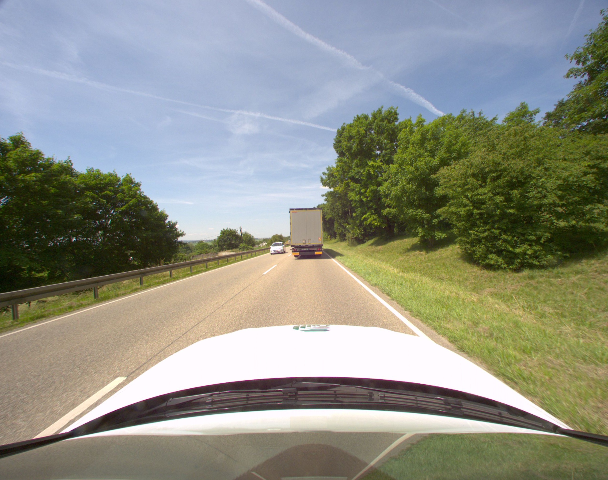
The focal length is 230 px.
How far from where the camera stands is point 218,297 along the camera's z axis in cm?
632

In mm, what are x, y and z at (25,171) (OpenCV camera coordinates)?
(-16566, -3859, 13321)

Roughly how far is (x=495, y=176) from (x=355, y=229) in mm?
28876

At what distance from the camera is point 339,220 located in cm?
5072

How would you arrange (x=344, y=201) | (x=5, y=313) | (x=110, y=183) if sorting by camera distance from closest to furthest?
(x=5, y=313) < (x=110, y=183) < (x=344, y=201)

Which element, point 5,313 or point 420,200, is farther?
point 420,200

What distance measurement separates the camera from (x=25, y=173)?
13.3 metres

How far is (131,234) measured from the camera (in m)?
21.8

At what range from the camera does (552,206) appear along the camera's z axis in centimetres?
786

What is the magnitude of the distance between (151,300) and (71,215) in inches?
472

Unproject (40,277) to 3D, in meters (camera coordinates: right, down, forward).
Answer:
(-21.14, 3.05, 17.99)

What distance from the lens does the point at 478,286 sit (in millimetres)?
7221

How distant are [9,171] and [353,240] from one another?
33312 millimetres

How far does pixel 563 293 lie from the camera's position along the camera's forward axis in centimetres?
571

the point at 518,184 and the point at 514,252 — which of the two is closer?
the point at 514,252

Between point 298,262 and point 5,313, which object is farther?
point 298,262

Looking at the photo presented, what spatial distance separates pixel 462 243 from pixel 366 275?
217 inches

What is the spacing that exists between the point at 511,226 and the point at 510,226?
274 mm

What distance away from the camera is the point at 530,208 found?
748 cm

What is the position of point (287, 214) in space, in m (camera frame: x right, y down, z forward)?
(-1.52, -1.83, 17.14)

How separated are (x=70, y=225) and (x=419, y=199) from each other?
2254 centimetres

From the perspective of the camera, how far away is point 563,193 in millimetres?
7446

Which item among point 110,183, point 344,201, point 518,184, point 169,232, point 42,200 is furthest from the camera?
point 344,201
